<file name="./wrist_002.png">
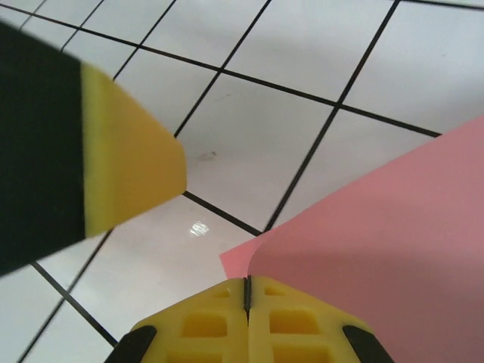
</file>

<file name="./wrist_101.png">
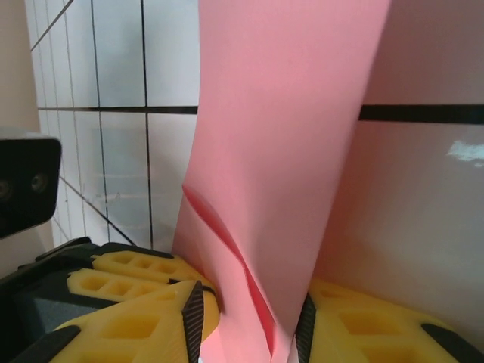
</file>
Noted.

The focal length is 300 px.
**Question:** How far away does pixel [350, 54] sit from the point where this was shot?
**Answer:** Roughly 7.2 cm

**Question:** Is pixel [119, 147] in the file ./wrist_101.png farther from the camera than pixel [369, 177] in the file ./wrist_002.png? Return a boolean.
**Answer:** True

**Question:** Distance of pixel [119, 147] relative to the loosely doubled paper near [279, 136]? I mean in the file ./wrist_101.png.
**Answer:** Roughly 17.1 cm

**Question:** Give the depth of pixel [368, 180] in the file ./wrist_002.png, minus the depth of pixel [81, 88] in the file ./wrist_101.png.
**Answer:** -12.0 cm

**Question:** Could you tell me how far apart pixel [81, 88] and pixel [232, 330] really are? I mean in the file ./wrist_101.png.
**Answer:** Roughly 27.7 cm

